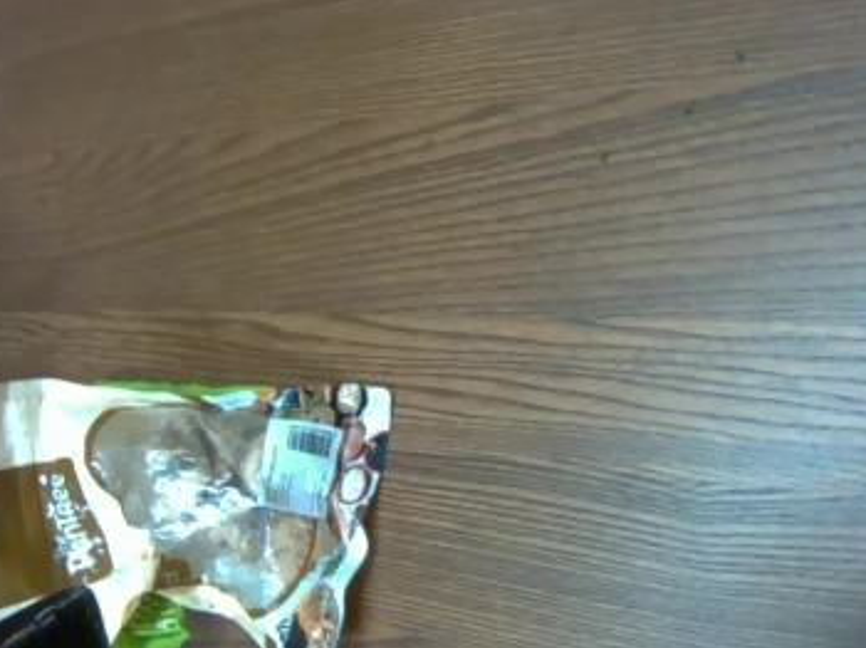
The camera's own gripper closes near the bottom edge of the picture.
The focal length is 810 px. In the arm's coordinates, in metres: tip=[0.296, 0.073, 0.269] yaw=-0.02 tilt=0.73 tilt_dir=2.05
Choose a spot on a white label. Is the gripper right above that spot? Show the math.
White label: at (303, 441)
Where the gripper would land: (747, 537)
Error right in the image ~ -0.228 m
Error up in the image ~ 0.043 m
Image right, in the arm's axes = (cos(yaw), sin(yaw)) = (cos(-0.02), sin(-0.02)) = (1.000, -0.020)
Image up, in the arm's axes = (-sin(yaw), cos(yaw)) = (0.020, 1.000)
Move = error right * image right + error up * image up = -0.228 * (1.000, -0.020) + 0.043 * (0.020, 1.000) = (-0.227, 0.048) m
Goal = tip + move = (0.296, 0.073) + (-0.227, 0.048) = (0.069, 0.121) m
Distance to move = sqrt((-0.227)**2 + 0.048**2) = 0.232 m
Lined up (within 0.02 m)? 0.232 >= 0.02, so no
